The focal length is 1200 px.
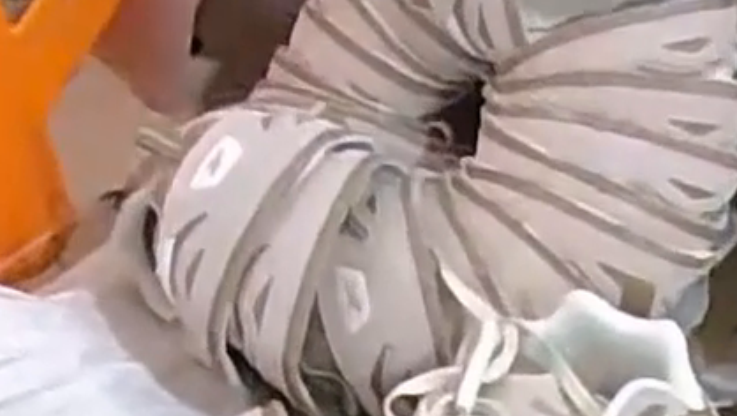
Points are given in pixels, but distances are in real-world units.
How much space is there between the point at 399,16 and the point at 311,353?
0.258m

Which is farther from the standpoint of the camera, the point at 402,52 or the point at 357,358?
the point at 402,52

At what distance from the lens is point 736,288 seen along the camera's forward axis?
0.827 metres

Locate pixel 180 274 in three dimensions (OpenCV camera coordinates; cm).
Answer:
(-10.2, 3.6, 66.5)

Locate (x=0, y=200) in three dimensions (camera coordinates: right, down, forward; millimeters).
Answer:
(-261, -6, 871)

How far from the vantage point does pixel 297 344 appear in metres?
0.649

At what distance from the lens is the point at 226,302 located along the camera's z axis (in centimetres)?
65.7

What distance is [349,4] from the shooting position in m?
0.831

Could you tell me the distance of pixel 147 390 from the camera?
70.9cm

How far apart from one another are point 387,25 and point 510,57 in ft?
0.345

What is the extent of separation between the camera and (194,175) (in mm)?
667

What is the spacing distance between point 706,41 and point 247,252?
297 mm

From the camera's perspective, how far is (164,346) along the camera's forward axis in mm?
740

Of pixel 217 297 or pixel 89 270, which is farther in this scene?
pixel 89 270

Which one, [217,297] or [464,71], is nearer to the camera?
[217,297]

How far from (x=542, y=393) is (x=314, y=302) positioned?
0.174 meters

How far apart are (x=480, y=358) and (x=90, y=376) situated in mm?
275

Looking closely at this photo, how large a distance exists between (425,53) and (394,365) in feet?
0.779

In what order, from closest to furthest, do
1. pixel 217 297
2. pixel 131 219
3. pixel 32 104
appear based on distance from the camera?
1. pixel 217 297
2. pixel 131 219
3. pixel 32 104

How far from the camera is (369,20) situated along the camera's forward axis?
82.2 cm

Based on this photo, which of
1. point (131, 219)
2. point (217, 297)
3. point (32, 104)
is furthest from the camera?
point (32, 104)

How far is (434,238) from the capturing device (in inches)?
26.44

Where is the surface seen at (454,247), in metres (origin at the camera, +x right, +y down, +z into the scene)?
(0.048, 0.022, 0.672)
